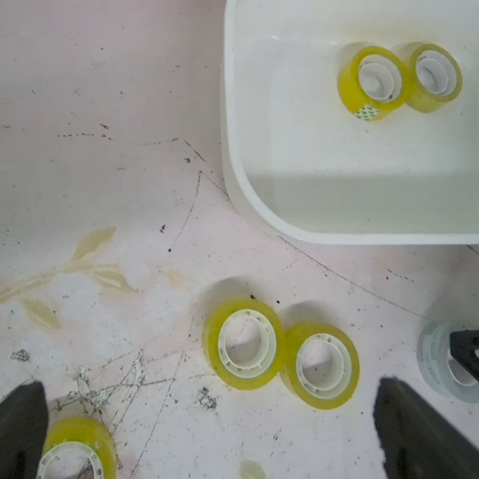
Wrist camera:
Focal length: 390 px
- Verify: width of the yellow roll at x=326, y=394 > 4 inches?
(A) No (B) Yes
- (A) No
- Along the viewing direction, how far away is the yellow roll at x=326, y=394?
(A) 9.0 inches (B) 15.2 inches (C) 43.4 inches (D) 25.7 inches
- (A) 9.0 inches
